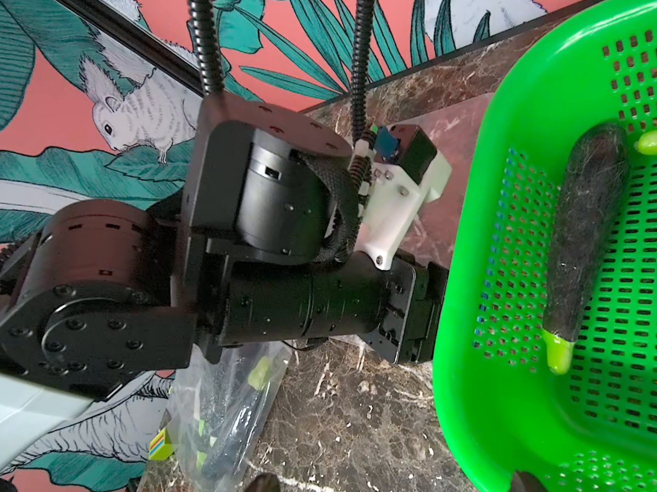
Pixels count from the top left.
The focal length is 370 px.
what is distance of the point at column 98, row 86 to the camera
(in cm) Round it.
Around 73 centimeters.

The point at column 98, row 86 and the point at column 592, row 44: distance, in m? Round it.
Somewhere around 0.76 meters.

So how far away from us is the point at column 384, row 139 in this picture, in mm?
Approximately 204 millimeters.

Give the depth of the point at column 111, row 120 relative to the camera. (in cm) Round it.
Somewhere near 74 centimeters.

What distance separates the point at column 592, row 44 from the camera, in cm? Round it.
Somewhere near 21 centimeters.

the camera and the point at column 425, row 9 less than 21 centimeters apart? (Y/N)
N

